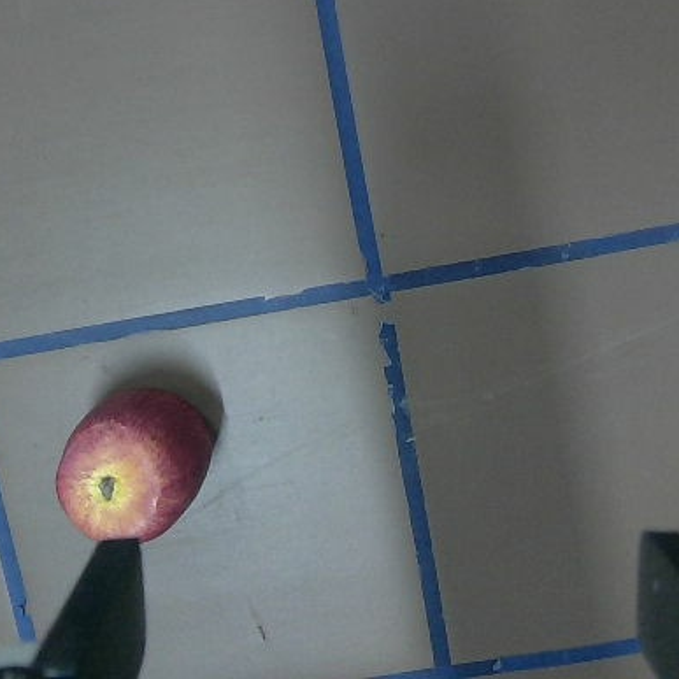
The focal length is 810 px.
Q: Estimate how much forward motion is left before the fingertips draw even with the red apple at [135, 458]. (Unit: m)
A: 0.232 m
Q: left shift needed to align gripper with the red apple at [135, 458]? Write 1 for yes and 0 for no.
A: 1
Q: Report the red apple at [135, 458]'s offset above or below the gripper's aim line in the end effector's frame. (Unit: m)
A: down by 0.066 m
